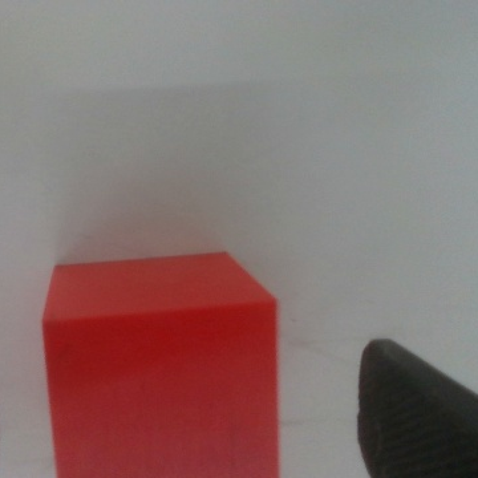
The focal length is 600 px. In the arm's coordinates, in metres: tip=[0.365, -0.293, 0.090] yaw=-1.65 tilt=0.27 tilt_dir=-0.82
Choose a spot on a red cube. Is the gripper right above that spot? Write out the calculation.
Red cube: pixel (159, 361)
Going straight down, the gripper lands at: (170, 368)
Error right in the picture ≈ -0.002 m
Error up in the picture ≈ 0.002 m
Picture right, in the arm's axes = (cos(yaw), sin(yaw)) = (cos(-1.65), sin(-1.65)) = (-0.079, -0.997)
Picture up, in the arm's axes = (-sin(yaw), cos(yaw)) = (0.997, -0.079)
Move = error right × picture right + error up × picture up = -0.002 × (-0.079, -0.997) + 0.002 × (0.997, -0.079) = (0.002, 0.002) m
New position = tip + move = (0.365, -0.293) + (0.002, 0.002) = (0.367, -0.291) m
Distance to move = √(0.002² + 0.002²) = 0.003 m
Lined up (within 0.02 m)? 0.003 < 0.02, so yes
